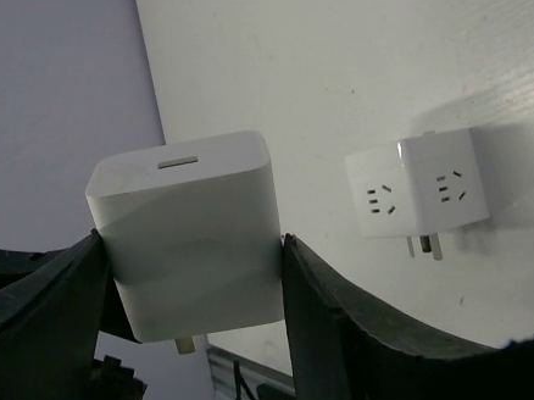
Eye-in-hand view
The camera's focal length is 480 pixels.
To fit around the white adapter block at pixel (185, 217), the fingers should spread 2 in.
